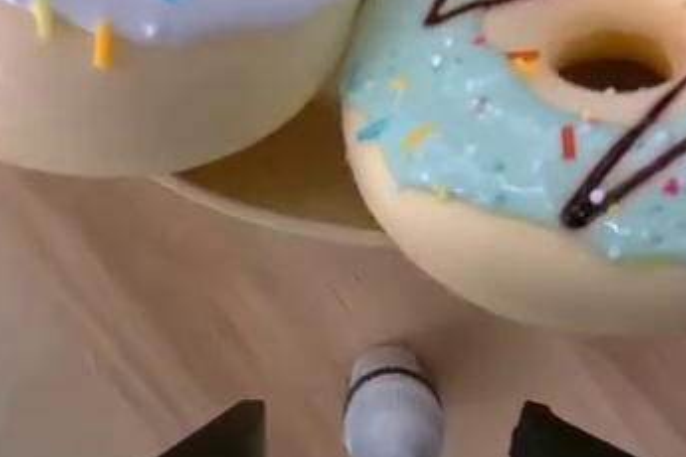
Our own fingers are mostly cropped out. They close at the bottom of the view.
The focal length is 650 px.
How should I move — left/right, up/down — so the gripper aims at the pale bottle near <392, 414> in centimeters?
left by 0.2 cm; up by 0.6 cm
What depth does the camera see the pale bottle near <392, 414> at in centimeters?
10.5 cm
